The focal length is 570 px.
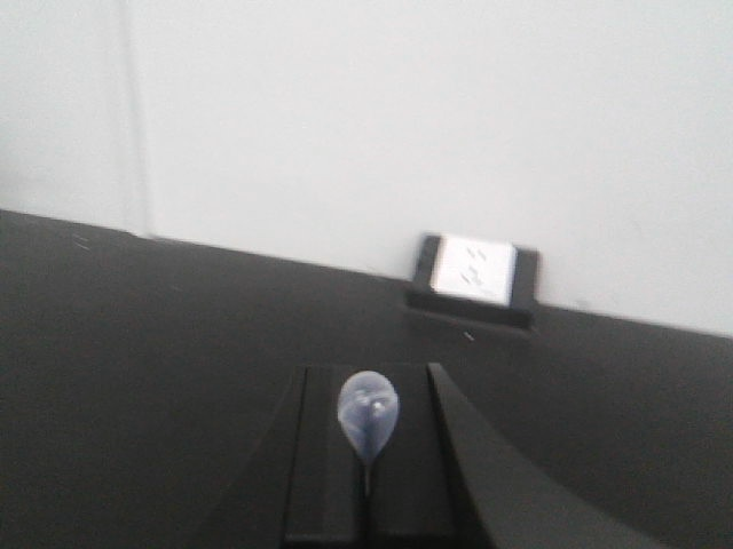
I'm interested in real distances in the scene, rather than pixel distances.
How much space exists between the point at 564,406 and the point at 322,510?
46.9 cm

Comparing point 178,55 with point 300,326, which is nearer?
point 300,326

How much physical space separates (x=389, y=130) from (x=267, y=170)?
0.186 m

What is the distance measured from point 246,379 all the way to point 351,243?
0.307 meters

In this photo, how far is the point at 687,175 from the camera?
2.038 feet

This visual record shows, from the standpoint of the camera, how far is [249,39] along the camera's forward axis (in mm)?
731

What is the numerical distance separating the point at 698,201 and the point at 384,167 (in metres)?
0.360

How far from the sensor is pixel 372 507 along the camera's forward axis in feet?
0.275

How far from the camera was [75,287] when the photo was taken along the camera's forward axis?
68.2 centimetres

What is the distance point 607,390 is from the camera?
53.1 centimetres

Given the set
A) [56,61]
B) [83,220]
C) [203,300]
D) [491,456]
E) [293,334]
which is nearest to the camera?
[491,456]

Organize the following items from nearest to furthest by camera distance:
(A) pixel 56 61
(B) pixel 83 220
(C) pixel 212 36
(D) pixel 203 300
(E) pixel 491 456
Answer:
(E) pixel 491 456, (D) pixel 203 300, (C) pixel 212 36, (A) pixel 56 61, (B) pixel 83 220

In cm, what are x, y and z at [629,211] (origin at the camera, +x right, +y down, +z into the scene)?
(30.3, -5.3, 65.2)

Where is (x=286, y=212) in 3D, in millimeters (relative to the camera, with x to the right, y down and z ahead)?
(-110, -63, 794)

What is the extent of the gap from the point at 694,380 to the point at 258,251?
22.26 inches

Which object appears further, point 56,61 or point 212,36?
point 56,61

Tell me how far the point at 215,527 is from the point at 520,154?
0.651 m

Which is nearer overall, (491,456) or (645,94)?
(491,456)

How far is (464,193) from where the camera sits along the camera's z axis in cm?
70.5

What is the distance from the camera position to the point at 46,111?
2.845 feet

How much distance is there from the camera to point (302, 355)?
0.561m

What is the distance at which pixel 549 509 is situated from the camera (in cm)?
7.2

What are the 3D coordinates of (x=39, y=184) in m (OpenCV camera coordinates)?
(-0.523, -0.117, 0.917)
